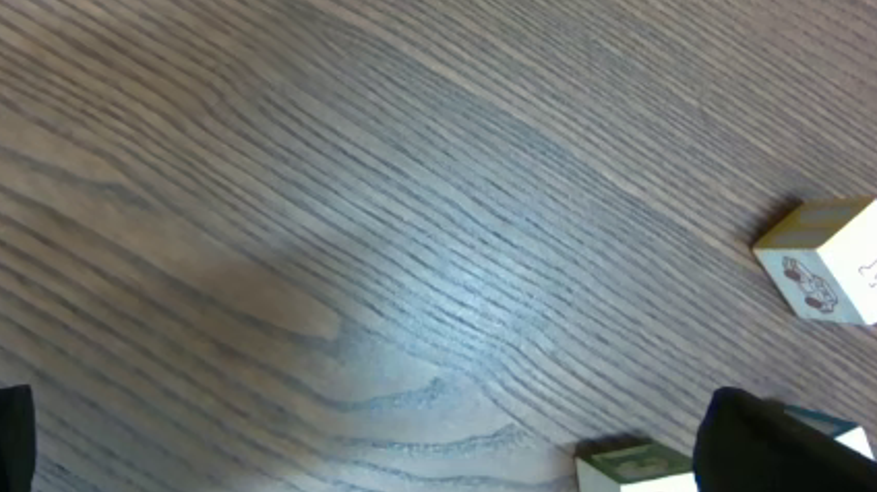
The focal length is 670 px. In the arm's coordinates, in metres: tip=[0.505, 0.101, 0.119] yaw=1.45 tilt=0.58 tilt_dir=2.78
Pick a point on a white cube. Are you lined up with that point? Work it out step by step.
White cube: pixel (836, 255)
Where the gripper would land: (279, 333)
Error right in the picture ≈ 0.175 m
Error up in the picture ≈ 0.026 m
Picture right, in the arm's axes = (cos(yaw), sin(yaw)) = (cos(1.45), sin(1.45)) = (0.121, 0.993)
Picture up, in the arm's axes = (-sin(yaw), cos(yaw)) = (-0.993, 0.121)
Move = error right × picture right + error up × picture up = 0.175 × (0.121, 0.993) + 0.026 × (-0.993, 0.121) = (-0.005, 0.177) m
Goal = tip + move = (0.505, 0.101) + (-0.005, 0.177) = (0.500, 0.278) m
Length of the move = √((-0.005)² + 0.177²) = 0.177 m
Lined up (within 0.02 m)? 0.177 ≥ 0.02, so no
